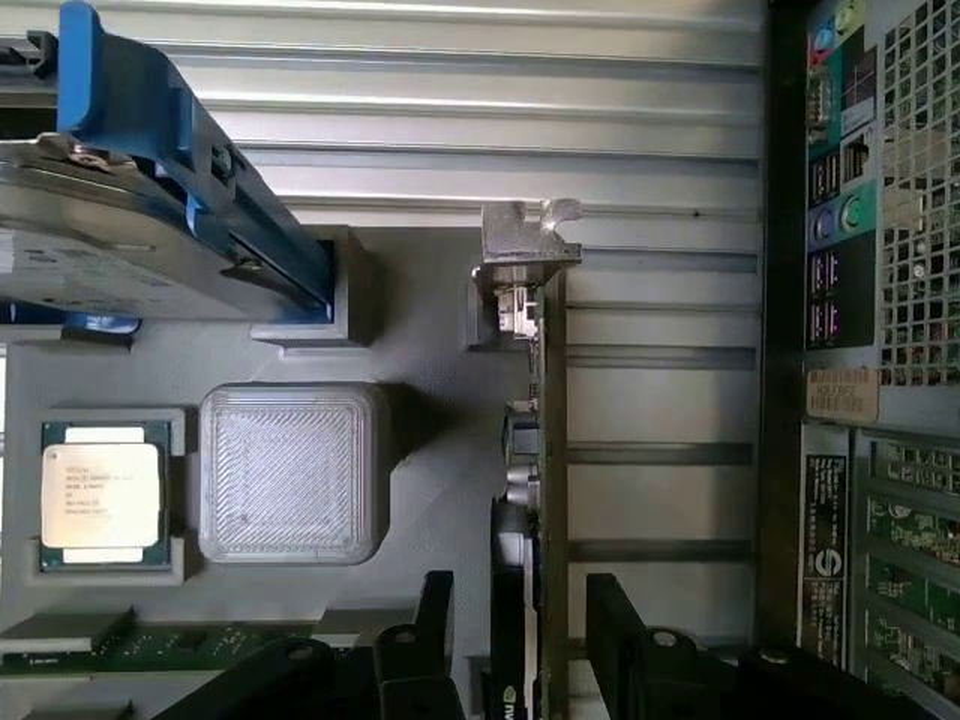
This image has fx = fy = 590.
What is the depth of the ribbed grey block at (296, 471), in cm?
8.8
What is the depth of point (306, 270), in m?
0.172
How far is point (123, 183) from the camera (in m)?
0.091
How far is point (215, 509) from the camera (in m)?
0.090
